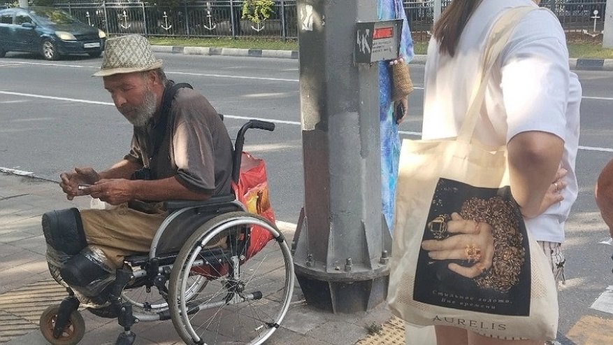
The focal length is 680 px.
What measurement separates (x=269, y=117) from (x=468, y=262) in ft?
25.1

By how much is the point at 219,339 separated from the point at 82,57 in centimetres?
1805

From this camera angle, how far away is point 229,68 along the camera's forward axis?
50.0 feet

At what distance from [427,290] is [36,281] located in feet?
10.8

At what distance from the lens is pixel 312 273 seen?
359 centimetres

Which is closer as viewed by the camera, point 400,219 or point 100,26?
point 400,219

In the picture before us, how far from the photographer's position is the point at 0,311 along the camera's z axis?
3916 millimetres

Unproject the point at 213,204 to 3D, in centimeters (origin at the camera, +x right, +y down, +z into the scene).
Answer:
(-43, 15, 319)

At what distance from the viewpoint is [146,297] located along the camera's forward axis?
393 centimetres

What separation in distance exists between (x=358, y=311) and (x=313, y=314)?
241 millimetres

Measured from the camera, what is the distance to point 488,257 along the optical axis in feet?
5.57

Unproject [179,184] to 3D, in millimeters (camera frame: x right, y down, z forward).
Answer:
(-567, 53, 3059)

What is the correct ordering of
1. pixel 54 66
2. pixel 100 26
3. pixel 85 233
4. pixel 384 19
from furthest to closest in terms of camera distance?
pixel 100 26
pixel 54 66
pixel 384 19
pixel 85 233

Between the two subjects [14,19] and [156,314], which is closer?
[156,314]

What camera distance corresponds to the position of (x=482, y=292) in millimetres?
1716

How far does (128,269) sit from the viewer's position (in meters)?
3.08

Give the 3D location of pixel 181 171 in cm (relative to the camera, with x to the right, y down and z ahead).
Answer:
(-56, 0, 305)

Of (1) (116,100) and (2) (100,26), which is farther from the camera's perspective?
(2) (100,26)

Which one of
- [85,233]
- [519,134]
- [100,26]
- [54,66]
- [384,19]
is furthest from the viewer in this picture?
[100,26]

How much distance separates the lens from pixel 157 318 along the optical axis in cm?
318

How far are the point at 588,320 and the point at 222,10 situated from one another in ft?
67.0

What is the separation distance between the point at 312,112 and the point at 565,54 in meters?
1.94

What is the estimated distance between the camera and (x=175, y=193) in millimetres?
3092
